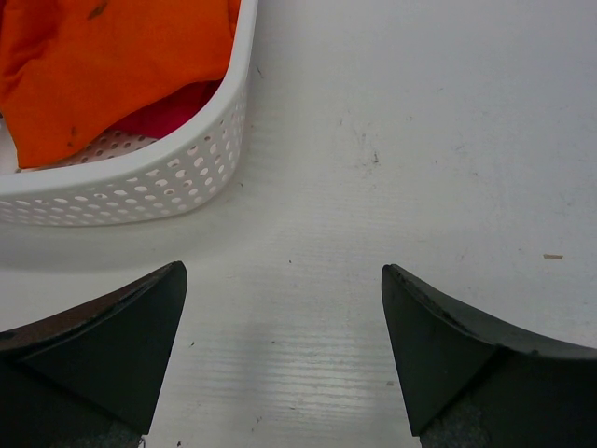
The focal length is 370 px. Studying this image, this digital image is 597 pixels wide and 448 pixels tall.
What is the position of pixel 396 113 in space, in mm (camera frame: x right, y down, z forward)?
(76, -87, 279)

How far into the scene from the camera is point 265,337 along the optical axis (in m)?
0.211

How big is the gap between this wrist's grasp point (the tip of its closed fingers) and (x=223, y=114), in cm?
8.5

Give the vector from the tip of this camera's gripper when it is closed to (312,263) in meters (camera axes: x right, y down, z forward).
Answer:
(0.015, 0.005, 0.079)

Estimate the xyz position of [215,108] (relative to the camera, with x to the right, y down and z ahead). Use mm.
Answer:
(-39, -58, 177)

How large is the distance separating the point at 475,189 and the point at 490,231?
3.1 cm

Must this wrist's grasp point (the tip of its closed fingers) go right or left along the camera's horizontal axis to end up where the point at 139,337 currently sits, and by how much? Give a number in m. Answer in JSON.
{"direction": "left", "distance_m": 0.041}

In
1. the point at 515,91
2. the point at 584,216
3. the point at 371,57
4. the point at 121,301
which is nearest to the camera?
the point at 121,301

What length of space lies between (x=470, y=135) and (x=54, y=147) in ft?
0.988

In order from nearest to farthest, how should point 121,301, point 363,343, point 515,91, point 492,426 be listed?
point 492,426 < point 121,301 < point 363,343 < point 515,91

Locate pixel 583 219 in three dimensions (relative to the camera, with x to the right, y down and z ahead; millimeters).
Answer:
(177, -5, 224)

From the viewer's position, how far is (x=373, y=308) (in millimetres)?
212

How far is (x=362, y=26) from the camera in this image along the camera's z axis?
330 mm

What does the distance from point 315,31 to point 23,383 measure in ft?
1.137

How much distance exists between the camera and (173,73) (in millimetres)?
243

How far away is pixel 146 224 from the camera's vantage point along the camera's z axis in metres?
0.254

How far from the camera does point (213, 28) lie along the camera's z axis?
250 mm

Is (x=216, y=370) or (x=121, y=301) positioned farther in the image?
(x=216, y=370)

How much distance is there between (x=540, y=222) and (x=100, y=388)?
246mm

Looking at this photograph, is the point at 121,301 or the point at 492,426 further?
the point at 121,301

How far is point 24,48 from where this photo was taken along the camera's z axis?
11.22 inches

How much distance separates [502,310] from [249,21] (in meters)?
0.217

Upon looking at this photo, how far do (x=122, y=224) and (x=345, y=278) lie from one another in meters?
0.159

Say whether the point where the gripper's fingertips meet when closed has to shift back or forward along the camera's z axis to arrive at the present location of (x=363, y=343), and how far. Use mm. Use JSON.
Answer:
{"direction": "forward", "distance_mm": 55}

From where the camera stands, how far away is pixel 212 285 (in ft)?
0.751

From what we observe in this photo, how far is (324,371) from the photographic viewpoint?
0.654 feet

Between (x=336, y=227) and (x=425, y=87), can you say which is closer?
(x=336, y=227)
